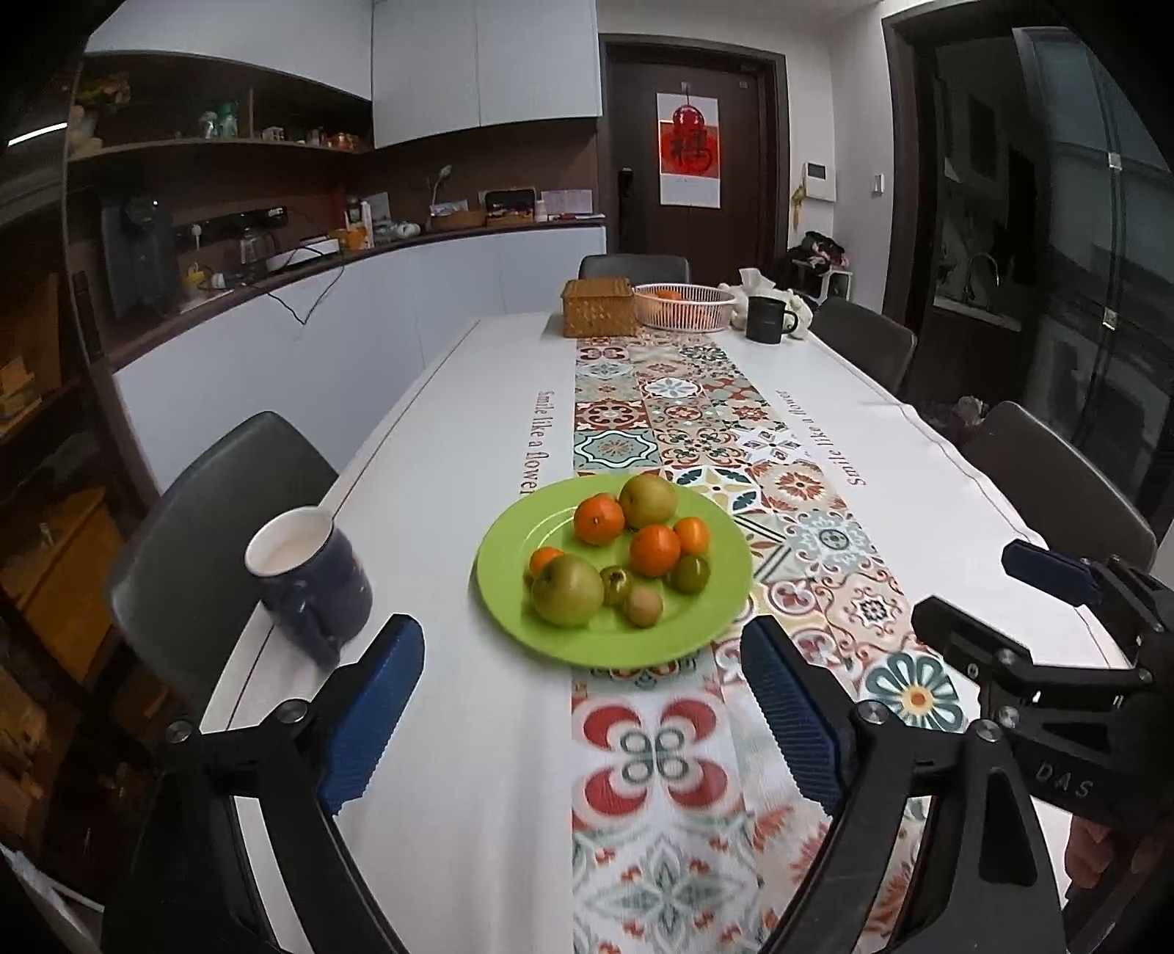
<question>Verify: width of the large green pear near 567,589 > 66 mm?
A. No B. Yes</question>
<answer>A. No</answer>
<question>distance from camera to the green plate near 514,632?
A. 589 mm B. 293 mm</question>
<answer>B. 293 mm</answer>
<question>Which one is deeper in the image, the large green pear near 567,589 or the wicker box near 599,309?
A. the wicker box B. the large green pear</question>
<answer>A. the wicker box</answer>
<question>Which is farther away in this picture, the dark blue mug near 309,580 or the black mug near 767,320?
A. the black mug B. the dark blue mug</question>
<answer>A. the black mug</answer>
